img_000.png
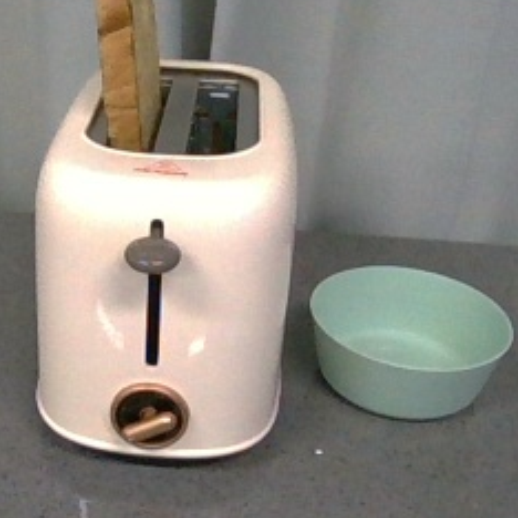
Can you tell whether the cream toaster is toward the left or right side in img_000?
left
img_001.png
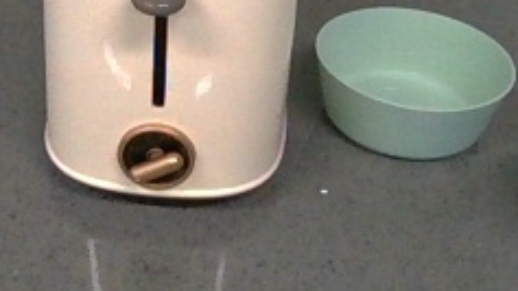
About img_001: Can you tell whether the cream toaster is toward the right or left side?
left
